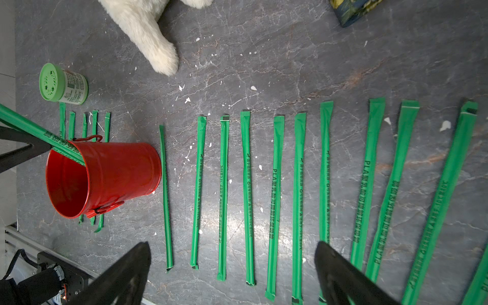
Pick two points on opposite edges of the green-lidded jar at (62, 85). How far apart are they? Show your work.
True size ≈ 6.1 cm
Edge pixels: (57, 101), (68, 71)
Size in pixels = √((68 - 57)² + (101 - 71)²) = 32 px
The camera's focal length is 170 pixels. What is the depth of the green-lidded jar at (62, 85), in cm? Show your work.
Distance = focal length · true size / size in pixels = 170 · 6.1 / 32 = 32.4 cm
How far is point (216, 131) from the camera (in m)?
0.264
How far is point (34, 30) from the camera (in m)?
0.442
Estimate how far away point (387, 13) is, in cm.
18.7
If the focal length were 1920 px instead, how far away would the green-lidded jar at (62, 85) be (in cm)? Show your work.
Distance = focal length · true size / size in pixels = 1920 · 6.1 / 32 = 366.0 cm
